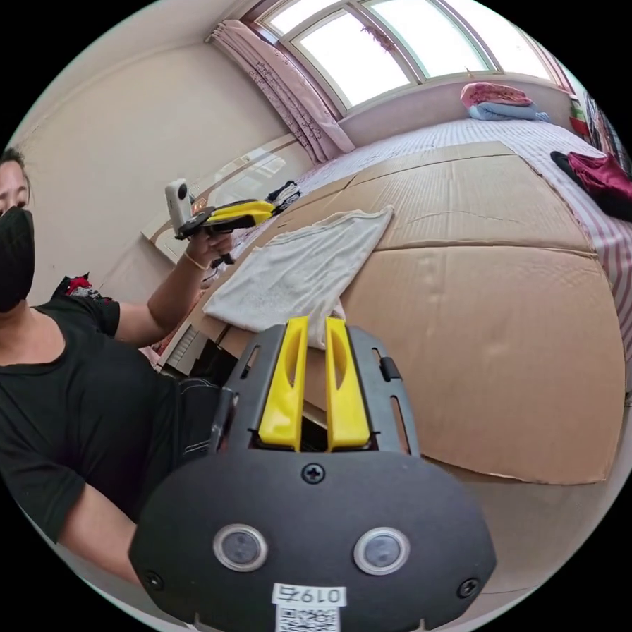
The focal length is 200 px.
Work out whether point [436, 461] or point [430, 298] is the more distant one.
point [430, 298]
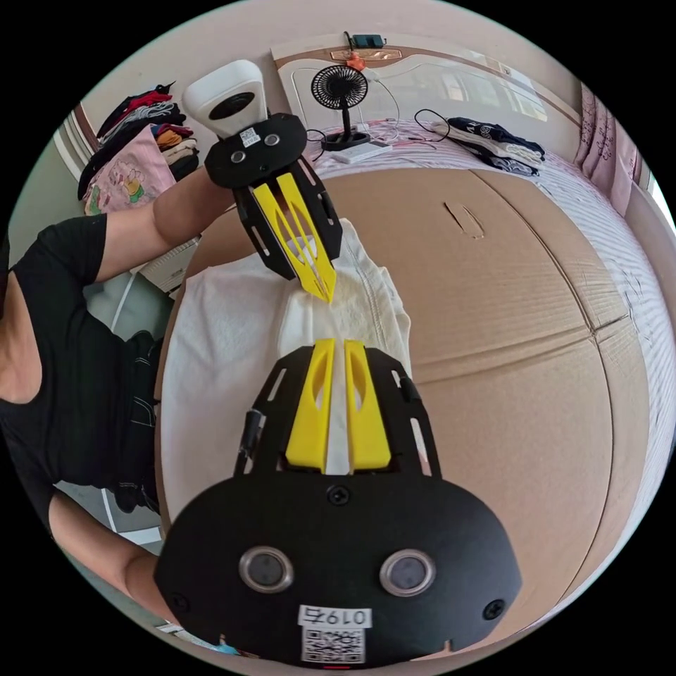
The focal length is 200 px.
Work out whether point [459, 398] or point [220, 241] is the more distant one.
point [220, 241]
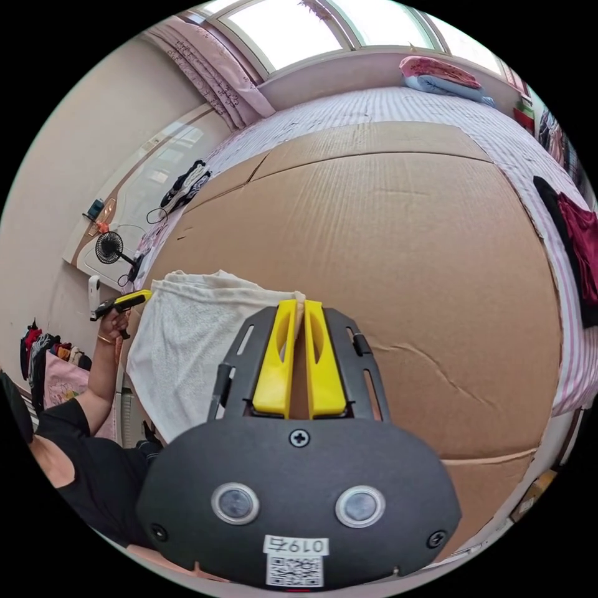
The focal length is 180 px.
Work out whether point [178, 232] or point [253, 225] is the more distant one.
point [178, 232]
